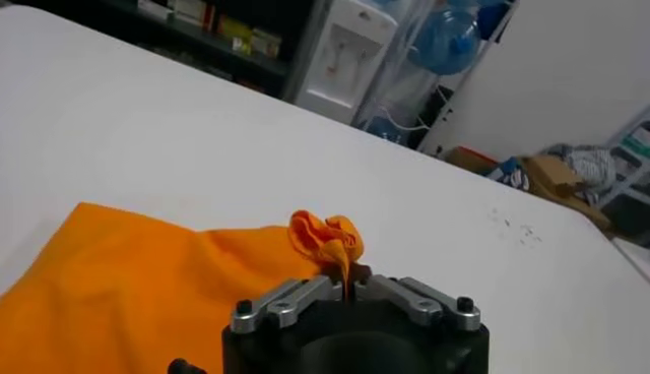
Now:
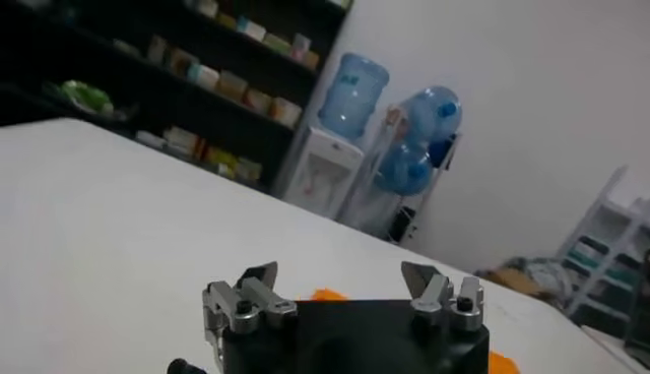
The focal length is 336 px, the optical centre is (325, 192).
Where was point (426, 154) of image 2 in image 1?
[473, 24]
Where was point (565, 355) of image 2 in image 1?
[584, 278]
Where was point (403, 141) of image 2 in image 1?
[447, 6]
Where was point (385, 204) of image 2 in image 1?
[419, 83]
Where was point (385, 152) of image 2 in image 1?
[423, 21]
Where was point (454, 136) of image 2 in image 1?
[512, 0]
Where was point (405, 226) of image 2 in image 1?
[439, 108]
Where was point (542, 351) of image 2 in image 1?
[560, 275]
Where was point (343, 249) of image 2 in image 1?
[351, 163]
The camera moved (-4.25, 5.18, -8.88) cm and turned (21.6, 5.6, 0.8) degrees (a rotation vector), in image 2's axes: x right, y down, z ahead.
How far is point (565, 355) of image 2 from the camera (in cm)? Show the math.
Same point in image 1: (584, 278)
Lens distortion: small
With the camera's turn undone = (584, 278) rotated by (-21.6, -5.6, -0.8) degrees = (578, 418)
Disparity in y = 418 - 355 = 63 px
Pixels from centre = 418 - 192 = 226 px
Depth = (focal length × move down - pixels from centre × move ahead) / disparity = (336 × 5.18 - 226 × (-8.88)) / 63 = (1740.48 - (-2006.88)) / 63 = 3747.36 / 63 = 59.5 cm
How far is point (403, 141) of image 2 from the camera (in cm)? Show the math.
Same point in image 1: (447, 6)
Lens distortion: small
With the camera's turn undone = (447, 6) rotated by (-21.6, -5.6, -0.8) degrees = (397, 150)
Disparity in y = 150 - 141 = 9 px, too small to triangulate
Estimated depth ≈ 178.3 cm
